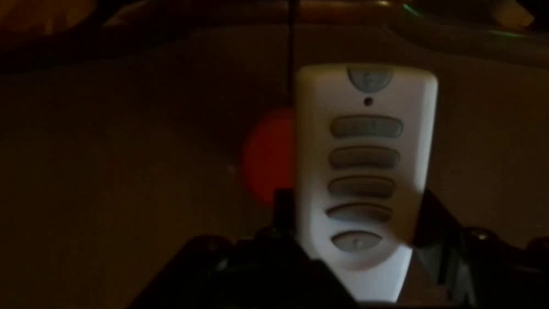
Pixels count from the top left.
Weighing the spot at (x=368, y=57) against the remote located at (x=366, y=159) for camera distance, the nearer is the remote located at (x=366, y=159).
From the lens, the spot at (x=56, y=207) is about 11 in away.
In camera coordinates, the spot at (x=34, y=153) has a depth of 10 in.
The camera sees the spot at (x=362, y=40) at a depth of 9 in.
